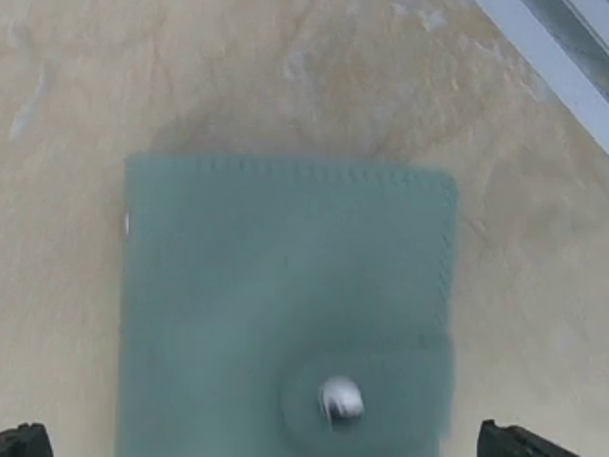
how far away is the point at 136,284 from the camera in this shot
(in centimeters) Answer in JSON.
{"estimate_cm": 18.9}
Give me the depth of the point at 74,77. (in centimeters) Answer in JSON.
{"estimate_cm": 19.6}
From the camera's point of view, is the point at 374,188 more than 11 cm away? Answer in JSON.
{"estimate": true}
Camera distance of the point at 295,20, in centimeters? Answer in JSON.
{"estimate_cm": 20.3}
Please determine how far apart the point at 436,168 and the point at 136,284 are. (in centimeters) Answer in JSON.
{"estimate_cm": 8.2}
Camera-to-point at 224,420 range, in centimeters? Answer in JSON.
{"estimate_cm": 18.8}
